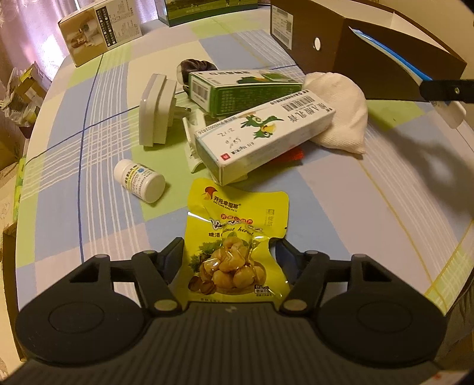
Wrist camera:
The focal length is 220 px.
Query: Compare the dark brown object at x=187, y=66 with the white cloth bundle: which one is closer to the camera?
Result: The white cloth bundle.
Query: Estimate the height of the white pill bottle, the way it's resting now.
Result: Roughly 2.8 centimeters.
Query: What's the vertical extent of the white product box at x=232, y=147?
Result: Roughly 5.5 centimeters.
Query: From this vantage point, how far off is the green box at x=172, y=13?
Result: Roughly 40.4 centimeters.
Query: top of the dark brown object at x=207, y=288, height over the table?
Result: Roughly 2.5 centimeters.
